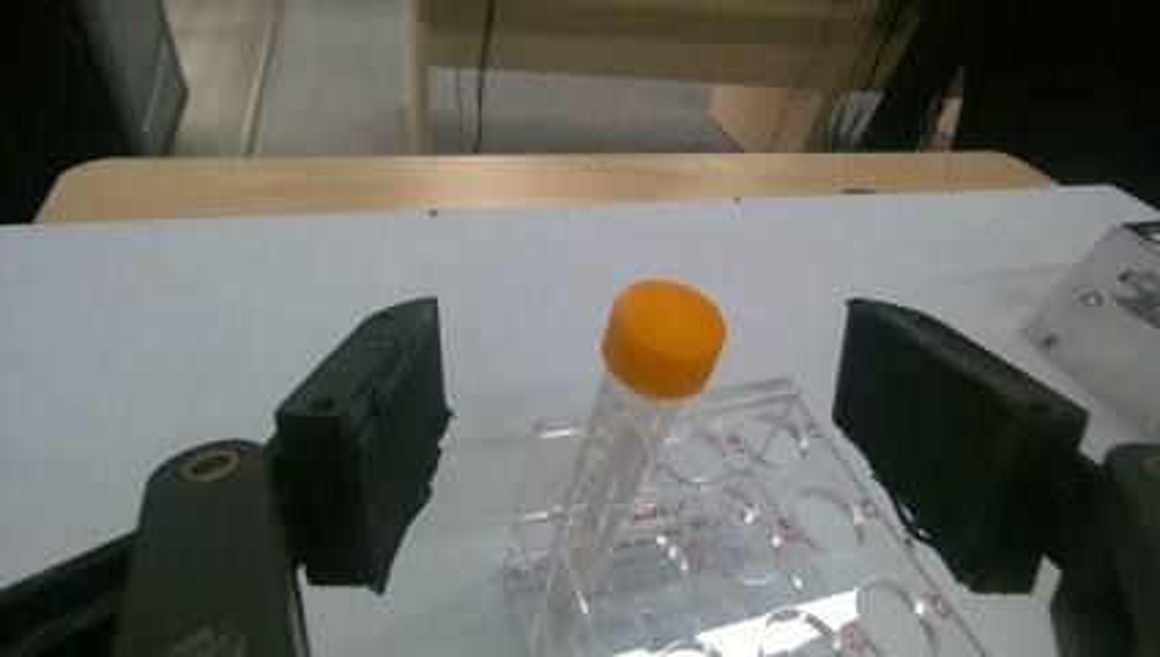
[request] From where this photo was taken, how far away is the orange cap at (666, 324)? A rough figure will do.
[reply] 10 centimeters
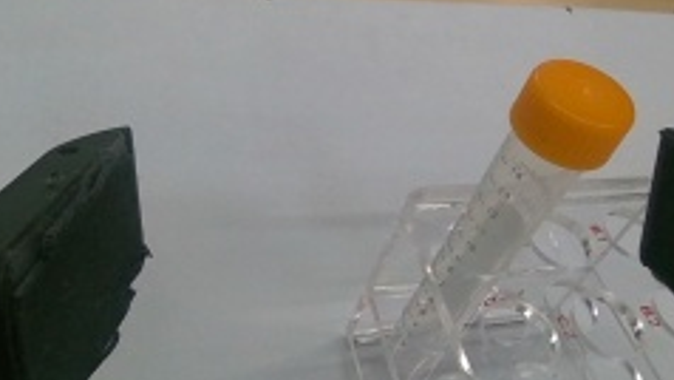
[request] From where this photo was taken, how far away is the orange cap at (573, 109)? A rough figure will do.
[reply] 11 centimeters
